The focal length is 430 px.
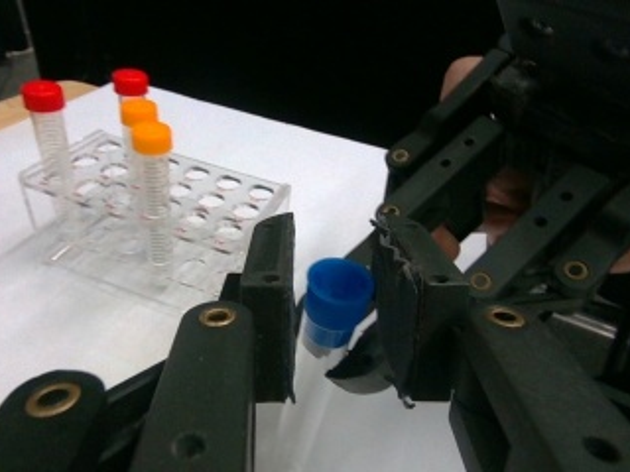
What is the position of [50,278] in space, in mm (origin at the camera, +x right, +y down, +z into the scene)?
(-184, 29, 288)

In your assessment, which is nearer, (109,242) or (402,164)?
(402,164)

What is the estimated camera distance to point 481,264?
0.118 metres

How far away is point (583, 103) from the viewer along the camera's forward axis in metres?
0.128

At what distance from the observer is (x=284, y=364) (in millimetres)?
78

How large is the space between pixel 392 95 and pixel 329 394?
704 millimetres

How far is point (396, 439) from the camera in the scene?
0.236m

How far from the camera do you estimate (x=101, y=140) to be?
1.005ft

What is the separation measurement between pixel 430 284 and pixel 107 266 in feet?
0.922

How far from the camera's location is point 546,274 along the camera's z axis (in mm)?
112

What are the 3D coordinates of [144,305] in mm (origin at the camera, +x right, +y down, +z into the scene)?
(-114, 47, 281)

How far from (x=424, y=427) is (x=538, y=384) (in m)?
0.211

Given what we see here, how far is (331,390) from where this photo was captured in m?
0.254

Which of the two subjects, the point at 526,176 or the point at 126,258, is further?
the point at 126,258

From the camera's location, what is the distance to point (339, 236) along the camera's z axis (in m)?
0.371

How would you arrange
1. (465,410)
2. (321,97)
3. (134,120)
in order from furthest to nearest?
1. (321,97)
2. (134,120)
3. (465,410)

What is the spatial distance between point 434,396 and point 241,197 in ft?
0.714

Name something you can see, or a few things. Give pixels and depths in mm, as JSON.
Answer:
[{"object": "blue cap", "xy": [337, 292], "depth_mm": 109}]
